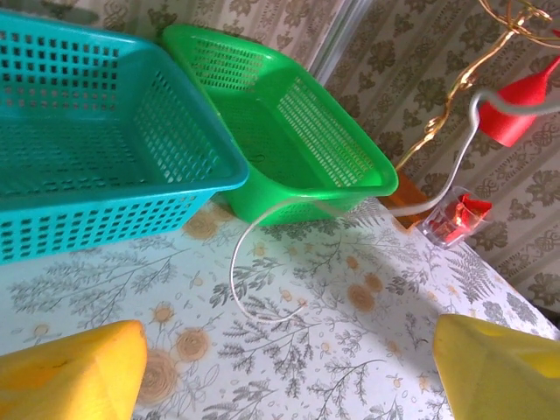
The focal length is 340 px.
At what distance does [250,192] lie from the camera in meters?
0.374

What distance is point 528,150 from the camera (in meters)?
0.611

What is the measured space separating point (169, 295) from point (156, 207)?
85 mm

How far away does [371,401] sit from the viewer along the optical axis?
1.099 feet

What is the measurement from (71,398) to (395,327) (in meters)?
0.411

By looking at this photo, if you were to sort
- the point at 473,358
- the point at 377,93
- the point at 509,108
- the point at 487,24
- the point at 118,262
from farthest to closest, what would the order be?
the point at 377,93
the point at 487,24
the point at 509,108
the point at 118,262
the point at 473,358

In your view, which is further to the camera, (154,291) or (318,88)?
(318,88)

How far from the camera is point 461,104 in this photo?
66.8 centimetres

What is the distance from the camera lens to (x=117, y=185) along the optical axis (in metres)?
0.378

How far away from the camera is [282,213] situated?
41.0 cm

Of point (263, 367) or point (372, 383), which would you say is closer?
point (263, 367)

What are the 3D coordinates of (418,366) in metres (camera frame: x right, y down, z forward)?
(0.158, 0.181, 0.393)

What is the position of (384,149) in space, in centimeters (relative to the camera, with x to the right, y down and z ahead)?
(23.8, -14.4, 79.7)

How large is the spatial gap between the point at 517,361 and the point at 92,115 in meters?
0.480

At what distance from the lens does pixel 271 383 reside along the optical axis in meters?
0.304

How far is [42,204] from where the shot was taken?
207 mm

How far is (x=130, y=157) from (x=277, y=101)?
334 mm
